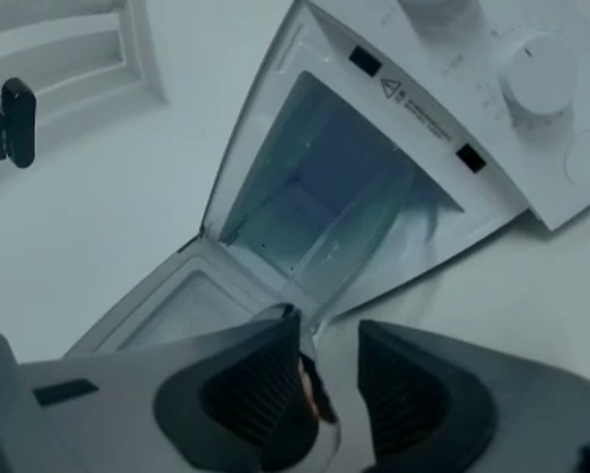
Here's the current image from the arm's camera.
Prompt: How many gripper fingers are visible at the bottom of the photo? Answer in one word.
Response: Two

Prompt: Can you measure pixel (538,339) to pixel (268,83) (metres)? Just the number.
Response: 0.266

Prompt: I want the one farther from the camera, the warning-triangle label at (408,95) or pixel (155,124).
Response: pixel (155,124)

Prompt: Guess how far pixel (538,339) is from the lens. (Unit: metres) Just the number.
Response: 0.096

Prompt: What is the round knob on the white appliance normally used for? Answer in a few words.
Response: Adjusting the appliance's settings

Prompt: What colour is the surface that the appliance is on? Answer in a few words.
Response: White or pale grey

Prompt: Checking: how far is pixel (155,124) from the warning-triangle label at (408,95) (metres)? Just the number.
Response: 0.876

